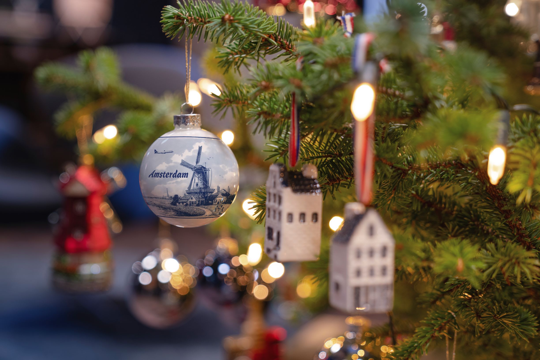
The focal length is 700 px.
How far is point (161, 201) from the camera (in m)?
0.467
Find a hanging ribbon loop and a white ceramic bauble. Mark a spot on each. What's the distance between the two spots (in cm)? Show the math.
Hanging ribbon loop: at (295, 123), depth ≈ 42.4 cm
White ceramic bauble: at (188, 174), depth ≈ 46.1 cm
Offset in the image plane ≈ 7.5 cm
Depth offset = 46.1 - 42.4 = 3.7 cm
Distance = √(offset in the image plane² + depth offset²) = √(7.5² + 3.7²) = 8.4 cm
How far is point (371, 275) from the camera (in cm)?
39.4
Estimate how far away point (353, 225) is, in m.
0.394
